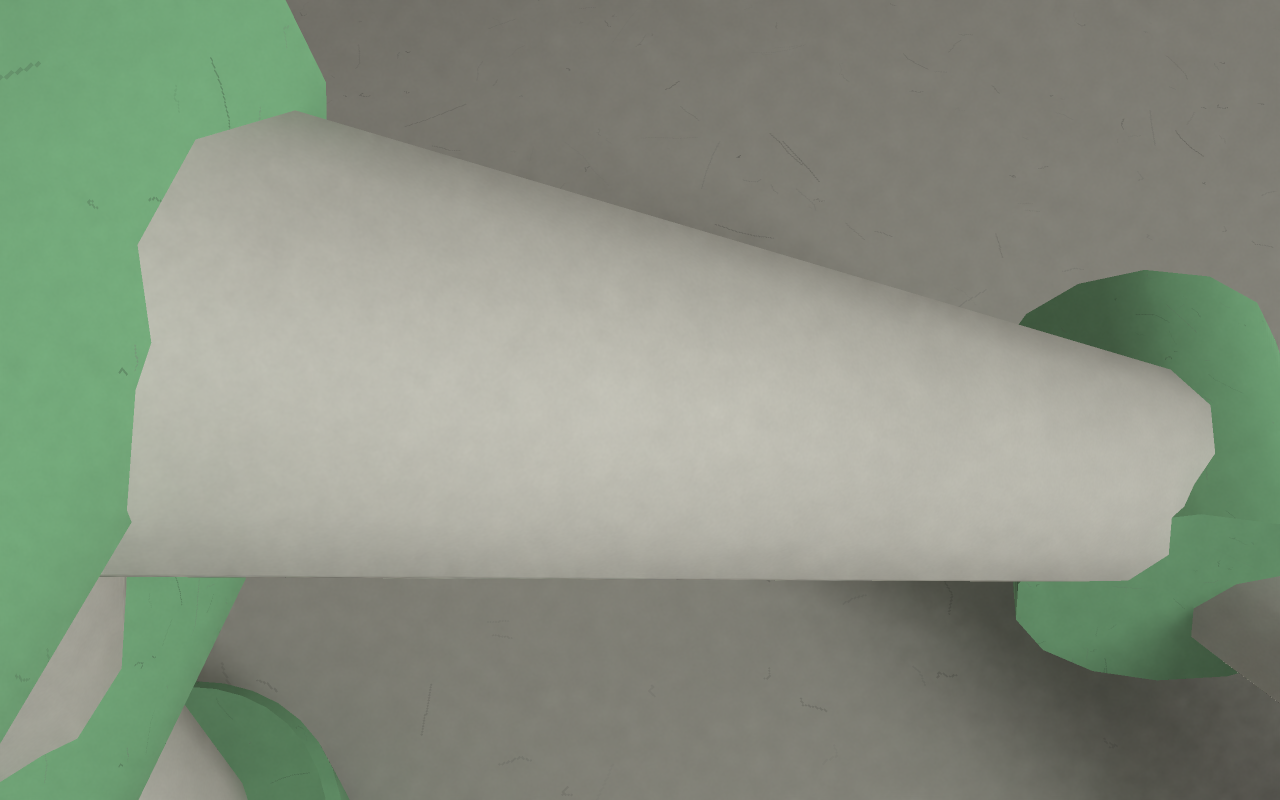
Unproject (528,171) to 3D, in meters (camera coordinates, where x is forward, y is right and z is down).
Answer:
(0.598, -0.064, -0.132)

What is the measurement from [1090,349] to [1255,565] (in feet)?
0.264

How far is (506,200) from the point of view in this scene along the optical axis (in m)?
0.157

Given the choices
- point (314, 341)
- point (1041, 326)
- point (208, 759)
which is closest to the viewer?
point (314, 341)

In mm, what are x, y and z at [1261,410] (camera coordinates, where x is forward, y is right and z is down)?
(309, 185, 3)

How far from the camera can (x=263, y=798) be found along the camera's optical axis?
32.5 cm

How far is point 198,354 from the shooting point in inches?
4.70

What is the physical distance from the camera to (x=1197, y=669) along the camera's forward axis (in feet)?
1.108

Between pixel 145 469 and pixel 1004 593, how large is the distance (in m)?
0.365

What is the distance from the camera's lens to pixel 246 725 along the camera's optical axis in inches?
13.41

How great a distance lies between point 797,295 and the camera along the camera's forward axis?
0.632 feet

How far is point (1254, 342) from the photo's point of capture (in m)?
0.331

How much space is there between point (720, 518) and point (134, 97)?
11.1 cm

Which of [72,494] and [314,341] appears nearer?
[72,494]

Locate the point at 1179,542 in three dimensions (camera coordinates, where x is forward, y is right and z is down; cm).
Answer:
(29.1, 15.2, 4.0)

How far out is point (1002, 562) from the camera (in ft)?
0.826

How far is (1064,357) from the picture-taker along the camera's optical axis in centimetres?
26.0

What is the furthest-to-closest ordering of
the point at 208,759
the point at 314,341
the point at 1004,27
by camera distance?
the point at 1004,27 → the point at 208,759 → the point at 314,341

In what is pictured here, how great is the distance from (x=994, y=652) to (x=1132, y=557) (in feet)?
0.408

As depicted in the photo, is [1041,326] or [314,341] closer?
[314,341]

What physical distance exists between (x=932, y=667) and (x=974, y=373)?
205 mm

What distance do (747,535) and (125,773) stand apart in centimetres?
14.1
